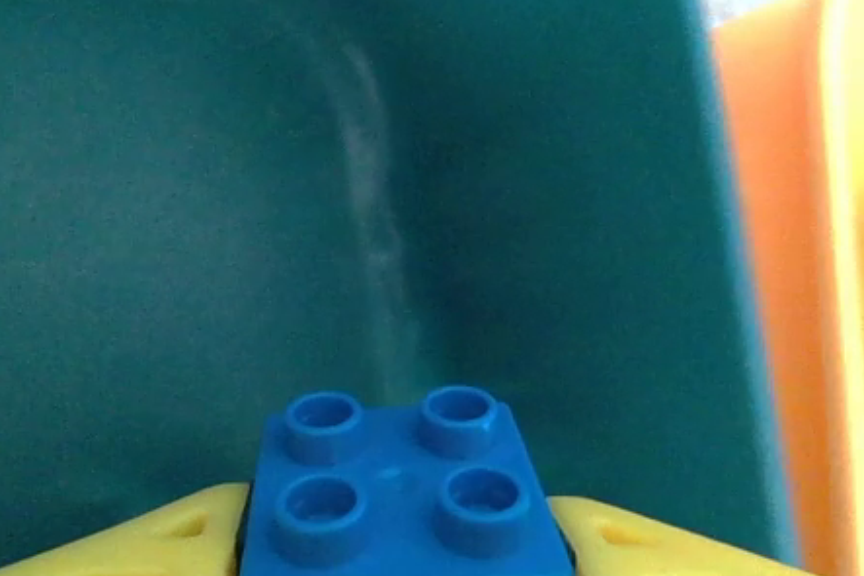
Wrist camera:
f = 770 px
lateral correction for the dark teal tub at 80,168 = left
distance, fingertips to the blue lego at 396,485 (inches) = 0.5
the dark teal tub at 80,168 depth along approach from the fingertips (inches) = 1.5
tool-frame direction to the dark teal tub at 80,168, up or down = up
